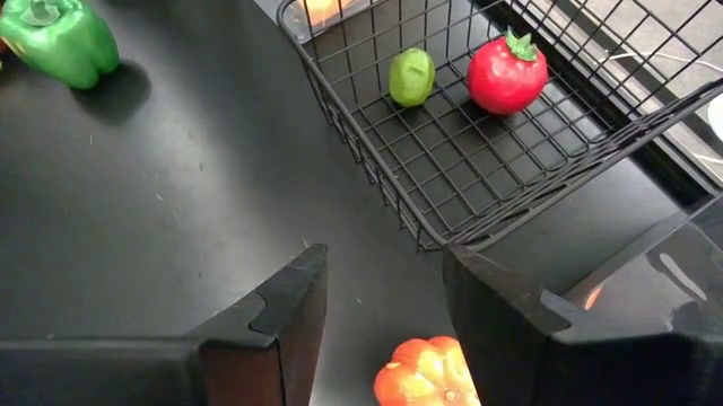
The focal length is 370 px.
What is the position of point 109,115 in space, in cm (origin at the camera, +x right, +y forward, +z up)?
(-25.6, 37.7, 8.9)

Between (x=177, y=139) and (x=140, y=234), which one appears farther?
(x=177, y=139)

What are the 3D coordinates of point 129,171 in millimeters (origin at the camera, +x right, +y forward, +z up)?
(-220, 353, 29)

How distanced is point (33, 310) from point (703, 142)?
0.614 meters

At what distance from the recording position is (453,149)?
0.359 metres

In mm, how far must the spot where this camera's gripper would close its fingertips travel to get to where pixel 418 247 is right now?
210

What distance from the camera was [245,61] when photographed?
0.401 metres

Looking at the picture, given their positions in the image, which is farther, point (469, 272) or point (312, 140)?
point (312, 140)

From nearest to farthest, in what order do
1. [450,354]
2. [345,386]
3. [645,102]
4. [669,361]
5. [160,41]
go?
[669,361] → [450,354] → [345,386] → [645,102] → [160,41]

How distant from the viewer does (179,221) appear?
33.4cm

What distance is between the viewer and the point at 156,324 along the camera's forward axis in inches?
11.86

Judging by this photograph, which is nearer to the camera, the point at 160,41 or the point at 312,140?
the point at 312,140

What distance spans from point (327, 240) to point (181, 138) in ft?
0.593

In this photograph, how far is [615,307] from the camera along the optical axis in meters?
0.300

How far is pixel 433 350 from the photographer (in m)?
0.240

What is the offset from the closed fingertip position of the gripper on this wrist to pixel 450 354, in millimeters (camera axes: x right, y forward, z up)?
(48, 131, -80)

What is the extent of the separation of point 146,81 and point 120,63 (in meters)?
0.042

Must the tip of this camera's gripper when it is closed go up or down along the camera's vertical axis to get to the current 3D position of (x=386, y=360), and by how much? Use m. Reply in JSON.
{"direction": "down", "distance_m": 0.106}

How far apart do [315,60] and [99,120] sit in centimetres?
22.9

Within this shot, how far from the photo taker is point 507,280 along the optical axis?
0.080 metres

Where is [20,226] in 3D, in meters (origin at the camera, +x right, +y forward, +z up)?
(-0.306, 0.332, -0.022)

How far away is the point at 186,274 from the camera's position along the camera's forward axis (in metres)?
0.316

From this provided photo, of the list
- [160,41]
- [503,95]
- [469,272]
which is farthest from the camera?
[160,41]

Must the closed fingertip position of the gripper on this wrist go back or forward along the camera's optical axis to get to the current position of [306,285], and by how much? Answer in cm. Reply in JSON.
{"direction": "back", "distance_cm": 3.1}

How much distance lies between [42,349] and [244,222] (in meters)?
0.305

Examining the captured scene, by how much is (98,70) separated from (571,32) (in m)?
0.502

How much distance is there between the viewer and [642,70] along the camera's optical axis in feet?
1.197
